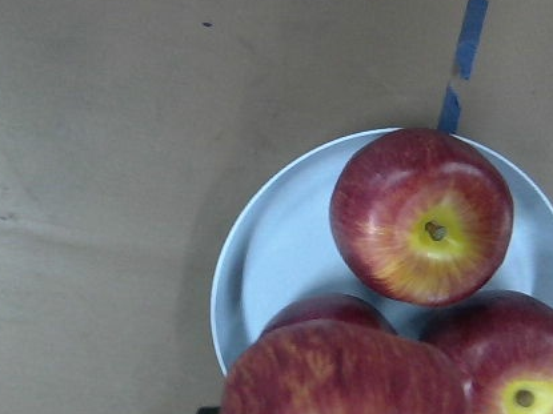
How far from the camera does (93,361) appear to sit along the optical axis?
33.1 centimetres

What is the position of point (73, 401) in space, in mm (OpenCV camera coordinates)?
(-110, 106, 335)

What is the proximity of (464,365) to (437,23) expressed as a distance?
162 millimetres

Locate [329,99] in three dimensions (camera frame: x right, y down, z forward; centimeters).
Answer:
(2.6, -5.4, 30.8)

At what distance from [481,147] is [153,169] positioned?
16.1 centimetres

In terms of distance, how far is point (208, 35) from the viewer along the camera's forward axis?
30.3 cm

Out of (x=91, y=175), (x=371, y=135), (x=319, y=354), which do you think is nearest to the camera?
(x=319, y=354)

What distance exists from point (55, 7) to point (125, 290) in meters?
0.14

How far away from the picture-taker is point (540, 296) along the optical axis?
1.039ft

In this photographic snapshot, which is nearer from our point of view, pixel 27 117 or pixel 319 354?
pixel 319 354

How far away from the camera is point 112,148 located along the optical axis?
1.023 ft

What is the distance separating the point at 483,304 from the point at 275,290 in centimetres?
10.2

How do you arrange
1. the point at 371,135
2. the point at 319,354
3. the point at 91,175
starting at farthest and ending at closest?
the point at 91,175 > the point at 371,135 > the point at 319,354

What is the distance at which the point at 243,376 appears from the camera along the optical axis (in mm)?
132

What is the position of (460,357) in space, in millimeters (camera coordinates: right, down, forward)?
(78, 64, 262)

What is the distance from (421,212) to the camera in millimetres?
246

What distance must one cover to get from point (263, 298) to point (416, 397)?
20.4cm

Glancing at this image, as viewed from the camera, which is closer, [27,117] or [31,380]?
[27,117]

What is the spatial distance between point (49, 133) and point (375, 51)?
16.6cm

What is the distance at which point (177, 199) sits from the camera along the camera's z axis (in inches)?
12.45

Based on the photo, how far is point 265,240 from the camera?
314 mm

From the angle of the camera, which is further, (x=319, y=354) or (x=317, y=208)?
(x=317, y=208)

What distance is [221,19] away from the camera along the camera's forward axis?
301mm
